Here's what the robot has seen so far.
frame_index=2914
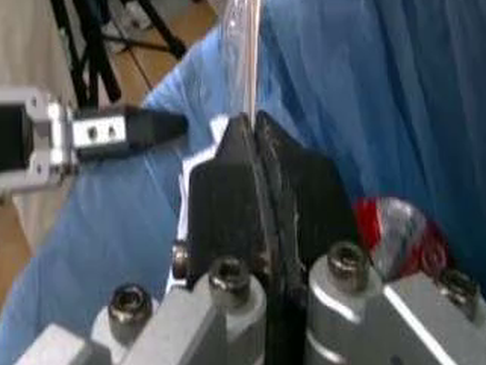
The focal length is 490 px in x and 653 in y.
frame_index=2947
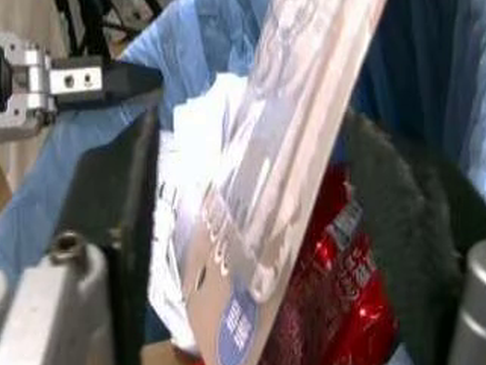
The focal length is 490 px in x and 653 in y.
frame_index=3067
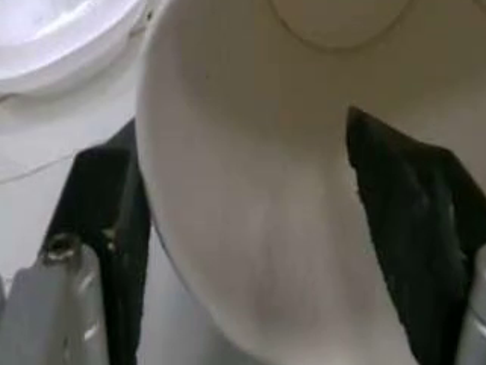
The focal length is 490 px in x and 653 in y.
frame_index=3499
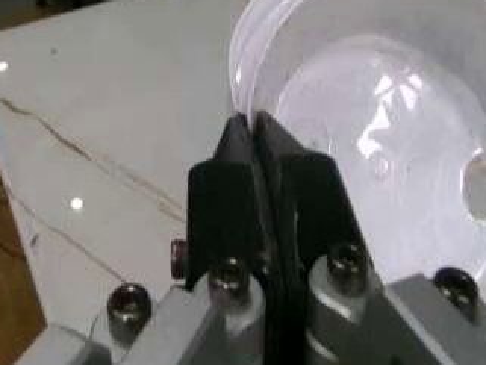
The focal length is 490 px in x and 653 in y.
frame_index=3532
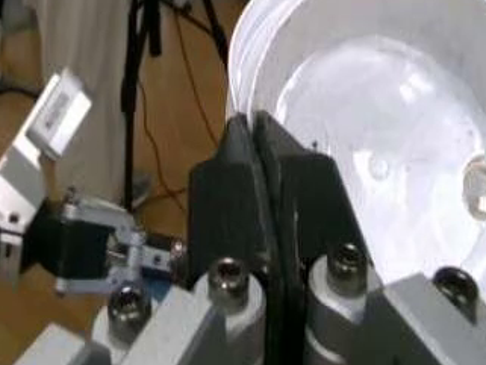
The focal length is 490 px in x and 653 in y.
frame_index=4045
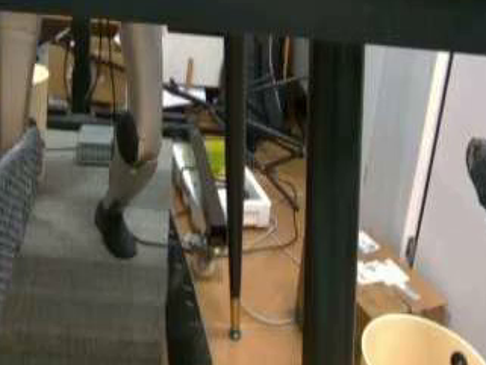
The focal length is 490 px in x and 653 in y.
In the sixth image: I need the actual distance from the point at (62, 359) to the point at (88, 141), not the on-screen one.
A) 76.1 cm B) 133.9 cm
A
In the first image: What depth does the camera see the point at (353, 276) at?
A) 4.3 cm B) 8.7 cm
B
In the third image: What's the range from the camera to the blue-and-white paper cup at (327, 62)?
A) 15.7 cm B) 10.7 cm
A
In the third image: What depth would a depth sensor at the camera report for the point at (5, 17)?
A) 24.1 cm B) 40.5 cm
A
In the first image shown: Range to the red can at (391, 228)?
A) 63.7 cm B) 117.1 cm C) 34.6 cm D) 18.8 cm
D
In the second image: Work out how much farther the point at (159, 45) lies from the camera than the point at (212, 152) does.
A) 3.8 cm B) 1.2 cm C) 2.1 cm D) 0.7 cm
A
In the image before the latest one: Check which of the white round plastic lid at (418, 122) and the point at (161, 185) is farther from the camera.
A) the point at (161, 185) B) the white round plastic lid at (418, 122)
A
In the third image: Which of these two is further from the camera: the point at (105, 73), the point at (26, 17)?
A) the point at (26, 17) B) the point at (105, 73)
A
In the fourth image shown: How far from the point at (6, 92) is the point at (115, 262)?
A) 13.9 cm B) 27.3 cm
B
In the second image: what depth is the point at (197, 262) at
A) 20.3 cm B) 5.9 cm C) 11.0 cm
A
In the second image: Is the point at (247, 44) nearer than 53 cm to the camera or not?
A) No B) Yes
B
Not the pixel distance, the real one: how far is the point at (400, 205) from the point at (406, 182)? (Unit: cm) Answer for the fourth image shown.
0.6 cm
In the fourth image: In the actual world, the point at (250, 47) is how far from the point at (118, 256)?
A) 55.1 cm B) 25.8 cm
B
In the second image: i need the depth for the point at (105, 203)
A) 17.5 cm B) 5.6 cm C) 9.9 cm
C
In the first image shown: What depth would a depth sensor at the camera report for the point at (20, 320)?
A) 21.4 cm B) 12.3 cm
A
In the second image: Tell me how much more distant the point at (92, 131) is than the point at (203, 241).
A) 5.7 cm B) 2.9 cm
A
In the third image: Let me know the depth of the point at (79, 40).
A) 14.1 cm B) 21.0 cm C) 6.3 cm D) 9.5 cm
B
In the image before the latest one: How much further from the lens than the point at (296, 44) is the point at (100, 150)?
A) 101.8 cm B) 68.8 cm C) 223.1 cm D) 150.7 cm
A
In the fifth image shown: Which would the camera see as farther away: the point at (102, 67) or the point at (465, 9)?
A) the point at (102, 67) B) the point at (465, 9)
A
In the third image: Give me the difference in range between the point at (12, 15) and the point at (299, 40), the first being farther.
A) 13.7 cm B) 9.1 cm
B
